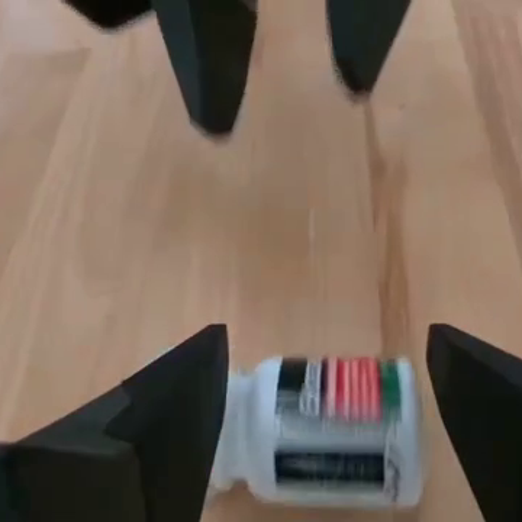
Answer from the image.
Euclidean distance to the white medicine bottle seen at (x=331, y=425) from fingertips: 1.7 centimeters
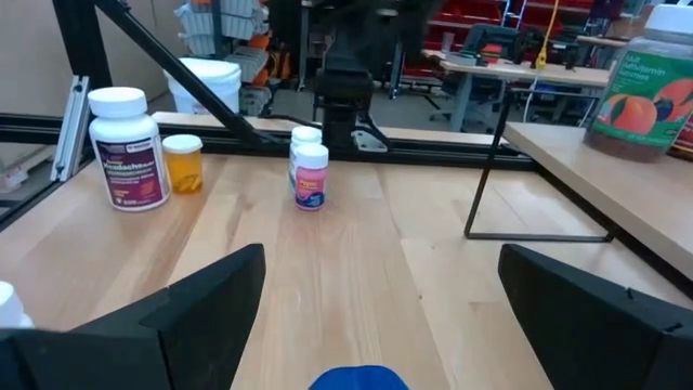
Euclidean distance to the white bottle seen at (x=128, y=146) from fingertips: 35.9 centimeters
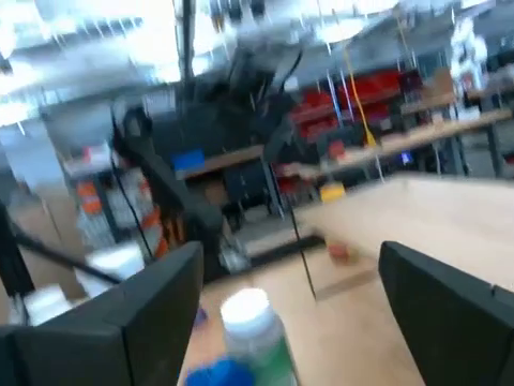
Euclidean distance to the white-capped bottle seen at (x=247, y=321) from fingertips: 23.7 centimeters
